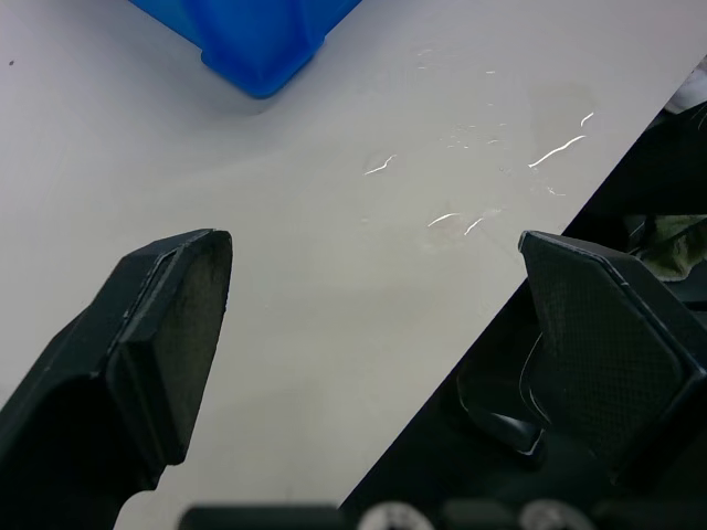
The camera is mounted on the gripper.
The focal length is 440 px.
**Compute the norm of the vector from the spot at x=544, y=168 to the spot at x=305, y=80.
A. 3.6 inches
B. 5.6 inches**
B

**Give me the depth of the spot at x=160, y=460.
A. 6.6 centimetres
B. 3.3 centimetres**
A

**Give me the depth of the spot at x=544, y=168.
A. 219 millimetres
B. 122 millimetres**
A

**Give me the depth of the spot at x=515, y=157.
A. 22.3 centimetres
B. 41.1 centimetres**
A

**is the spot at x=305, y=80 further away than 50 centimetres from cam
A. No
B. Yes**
A

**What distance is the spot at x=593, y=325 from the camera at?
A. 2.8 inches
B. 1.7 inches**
A

